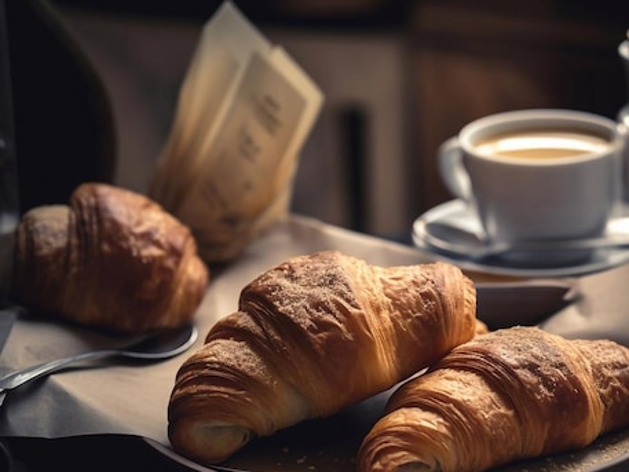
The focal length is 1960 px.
> Would you mind estimating how wide the white coffee cup at (536, 174) is? Tell me briefly.
Maybe 0.104 m.
> How long would a straight line from the white saucer at (526, 258) to the white coffee cup at (536, 174) be? Tell me briefly.
About 0.049 m.
> From this photo, how wide is the croissant at (314, 346)? Tell me briefly.
Something like 0.071 m.
> What's the span of the croissant at (314, 346) along its longest direction? Tell me briefly.
0.151 m end to end.
